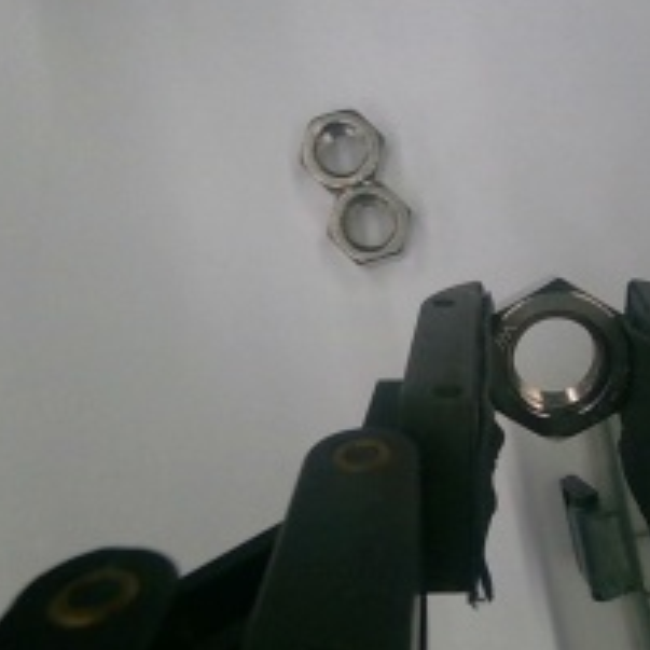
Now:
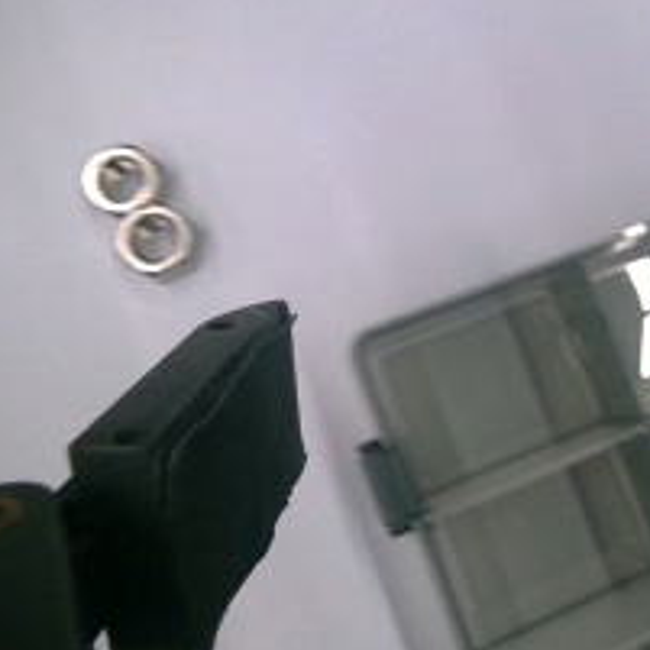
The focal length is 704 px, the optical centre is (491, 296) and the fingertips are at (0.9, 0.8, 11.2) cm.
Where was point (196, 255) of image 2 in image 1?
[406, 243]
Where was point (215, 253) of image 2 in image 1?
[423, 243]
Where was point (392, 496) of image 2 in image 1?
[606, 560]
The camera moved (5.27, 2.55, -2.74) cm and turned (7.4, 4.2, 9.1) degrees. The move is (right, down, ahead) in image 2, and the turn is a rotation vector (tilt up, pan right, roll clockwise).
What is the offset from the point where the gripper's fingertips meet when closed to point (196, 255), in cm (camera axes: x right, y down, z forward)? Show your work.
In image 1: (406, 243)
Lens distortion: small
Corrected for the turn = (406, 243) rotated by (-7.4, -4.2, -9.1) degrees = (353, 352)
Parallax in x = 353 − 196 = 157 px
Pixels from centre = 353 − 491 = -138 px
Depth = (focal length × move right − pixels from centre × move ahead) ÷ parallax = (704 × 5.27 − (-138) × (-2.74)) ÷ 157 = (3710.08 − 378.12) ÷ 157 = 3331.96 ÷ 157 = 21.2 cm
Right of the camera = (x − centre x) × depth ÷ focal length = (196 − 491) × 21.2 ÷ 704 = -8.9 cm
Down from the camera = (y − centre y) × depth ÷ focal length = (255 − 296) × 21.2 ÷ 704 = -1.2 cm
Offset = (right, down, depth) − fingertips = (-8.9, -1.2, 21.2) − (0.9, 0.8, 11.2) = (-9.8, -2.0, 10.0) cm
If I closed now, would that point be between the fingertips? no
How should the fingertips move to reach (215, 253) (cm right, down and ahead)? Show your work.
In image 1: (423, 243)
Lens distortion: small
Corrected for the turn = (423, 243) rotated by (-7.4, -4.2, -9.1) degrees = (370, 349)
Parallax in x = 370 − 215 = 155 px
Pixels from centre = 370 − 491 = -121 px
Depth = (focal length × move right − pixels from centre × move ahead) ÷ parallax = (704 × 5.27 − (-121) × (-2.74)) ÷ 155 = (3710.08 − 331.54) ÷ 155 = 3378.54 ÷ 155 = 21.8 cm
Right of the camera = (x − centre x) × depth ÷ focal length = (215 − 491) × 21.8 ÷ 704 = -8.5 cm
Down from the camera = (y − centre y) × depth ÷ focal length = (253 − 296) × 21.8 ÷ 704 = -1.3 cm
Offset = (right, down, depth) − fingertips = (-8.5, -1.3, 21.8) − (0.9, 0.8, 11.2) = (-9.4, -2.1, 10.6) cm
If I closed now, would that point be between the fingertips? no
